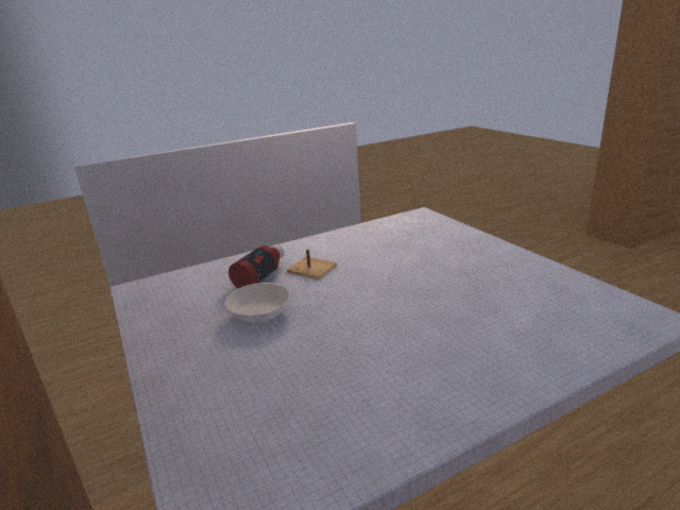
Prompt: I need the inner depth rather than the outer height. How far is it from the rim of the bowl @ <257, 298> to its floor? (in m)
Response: About 0.023 metres.

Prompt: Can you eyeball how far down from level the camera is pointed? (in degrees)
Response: About 24°.

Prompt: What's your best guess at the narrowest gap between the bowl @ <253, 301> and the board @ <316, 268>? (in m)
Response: About 0.091 metres.

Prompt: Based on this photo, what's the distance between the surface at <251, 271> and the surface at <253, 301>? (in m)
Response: About 0.059 metres.

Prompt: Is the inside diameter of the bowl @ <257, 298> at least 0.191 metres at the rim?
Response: No.

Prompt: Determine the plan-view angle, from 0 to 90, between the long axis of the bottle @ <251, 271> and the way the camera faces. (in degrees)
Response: About 29°.

